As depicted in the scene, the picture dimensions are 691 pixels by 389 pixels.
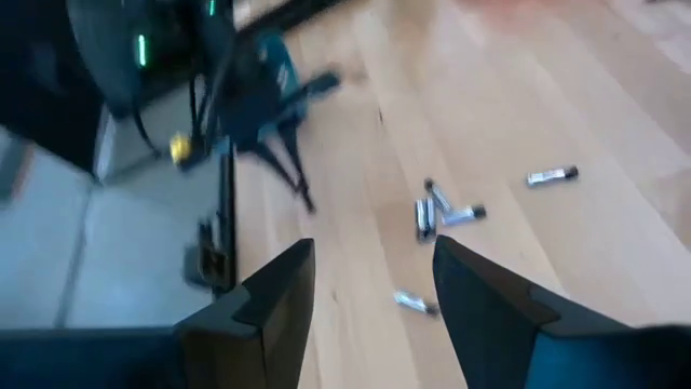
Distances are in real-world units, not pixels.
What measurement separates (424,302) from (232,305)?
0.962ft

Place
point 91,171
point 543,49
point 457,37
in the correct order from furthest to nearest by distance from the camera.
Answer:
1. point 91,171
2. point 457,37
3. point 543,49

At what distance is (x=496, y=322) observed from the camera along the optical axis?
0.236ft

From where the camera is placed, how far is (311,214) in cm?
43.3

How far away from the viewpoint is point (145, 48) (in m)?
0.254

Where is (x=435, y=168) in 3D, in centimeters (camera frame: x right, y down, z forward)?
(10.3, -2.8, 39.2)

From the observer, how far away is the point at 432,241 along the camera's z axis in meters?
0.354

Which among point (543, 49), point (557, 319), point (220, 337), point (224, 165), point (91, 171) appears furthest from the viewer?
point (91, 171)

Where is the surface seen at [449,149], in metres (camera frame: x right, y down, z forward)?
(0.119, -0.049, 0.395)

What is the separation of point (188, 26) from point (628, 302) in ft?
1.349

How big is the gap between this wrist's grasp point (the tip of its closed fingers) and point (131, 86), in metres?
0.253

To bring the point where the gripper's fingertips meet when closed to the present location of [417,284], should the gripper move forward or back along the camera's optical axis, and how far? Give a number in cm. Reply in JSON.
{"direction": "forward", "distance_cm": 23.2}

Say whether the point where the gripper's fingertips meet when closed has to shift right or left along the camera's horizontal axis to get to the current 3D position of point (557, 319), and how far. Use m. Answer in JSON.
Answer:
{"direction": "right", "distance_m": 0.027}

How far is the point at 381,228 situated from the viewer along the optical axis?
38.5 centimetres

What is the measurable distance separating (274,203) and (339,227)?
107 millimetres

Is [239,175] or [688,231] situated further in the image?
[239,175]

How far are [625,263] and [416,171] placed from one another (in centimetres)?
20.5

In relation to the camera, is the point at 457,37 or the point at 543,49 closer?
the point at 543,49

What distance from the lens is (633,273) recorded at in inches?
10.86

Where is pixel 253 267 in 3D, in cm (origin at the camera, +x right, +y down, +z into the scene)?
(-11.1, 9.2, 43.3)

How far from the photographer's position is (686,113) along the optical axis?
313mm

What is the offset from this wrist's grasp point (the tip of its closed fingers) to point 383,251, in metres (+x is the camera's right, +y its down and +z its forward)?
(0.032, 0.043, 0.262)

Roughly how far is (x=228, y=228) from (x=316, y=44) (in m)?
0.338

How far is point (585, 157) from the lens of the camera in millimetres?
331

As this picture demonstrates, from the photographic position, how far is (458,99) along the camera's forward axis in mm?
421

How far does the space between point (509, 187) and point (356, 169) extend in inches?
6.87

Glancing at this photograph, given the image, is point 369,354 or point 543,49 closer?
point 369,354
